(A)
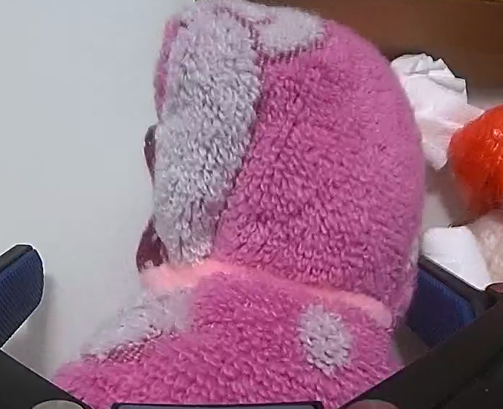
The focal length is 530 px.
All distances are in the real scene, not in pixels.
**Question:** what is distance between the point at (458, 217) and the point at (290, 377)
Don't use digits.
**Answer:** Eleven centimetres.

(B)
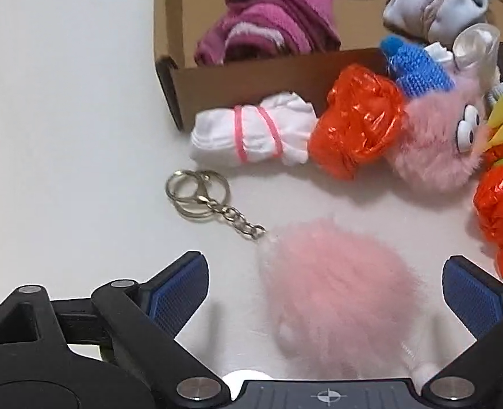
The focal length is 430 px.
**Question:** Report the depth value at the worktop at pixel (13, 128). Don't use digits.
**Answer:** Twenty-six centimetres.

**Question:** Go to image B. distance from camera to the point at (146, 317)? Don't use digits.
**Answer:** Nine centimetres.

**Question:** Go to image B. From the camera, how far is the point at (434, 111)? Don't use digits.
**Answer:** Eighteen centimetres.

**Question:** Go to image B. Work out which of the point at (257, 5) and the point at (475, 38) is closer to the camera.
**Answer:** The point at (475, 38).

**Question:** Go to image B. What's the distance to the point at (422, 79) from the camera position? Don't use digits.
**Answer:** Nineteen centimetres.

